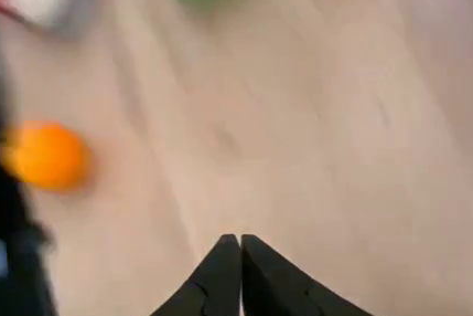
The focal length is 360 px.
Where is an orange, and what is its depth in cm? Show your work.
Location: (42, 153)
Opposite edges: (30, 184), (62, 126)
Size in pixels = √((62 - 30)² + (184 - 126)²) = 66 px
Physical size ≈ 6.8 cm
Distance from the camera = focal length · physical size / size in pixels = 360 · 6.8 / 66 = 37.1 cm
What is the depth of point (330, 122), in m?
0.303
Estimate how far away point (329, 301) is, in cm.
6.5
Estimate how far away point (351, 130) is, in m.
0.295
